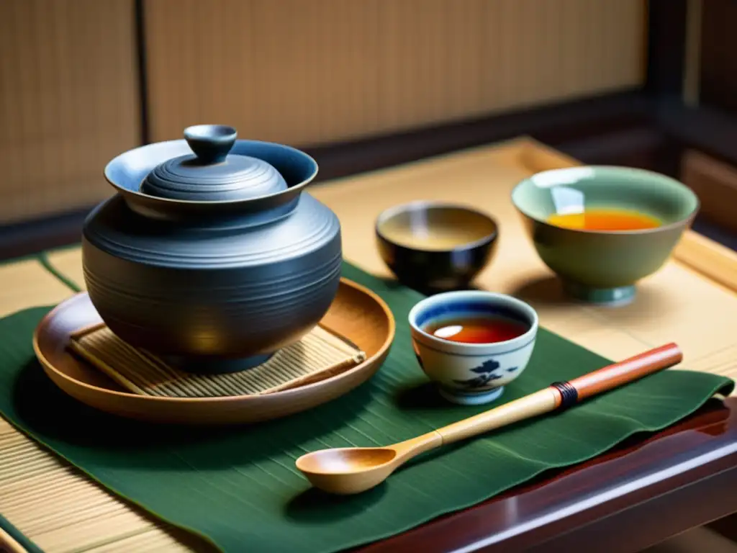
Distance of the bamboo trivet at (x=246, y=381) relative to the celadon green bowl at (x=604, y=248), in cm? roughly 25.9 cm
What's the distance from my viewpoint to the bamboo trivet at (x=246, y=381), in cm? roughly 98.8 cm
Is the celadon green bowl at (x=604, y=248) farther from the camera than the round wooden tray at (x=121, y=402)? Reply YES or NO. YES
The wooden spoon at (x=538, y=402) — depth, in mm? roughly 972 mm
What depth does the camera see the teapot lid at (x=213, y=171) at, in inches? roughly 37.4 in
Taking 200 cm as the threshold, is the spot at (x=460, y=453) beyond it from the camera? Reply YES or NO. NO
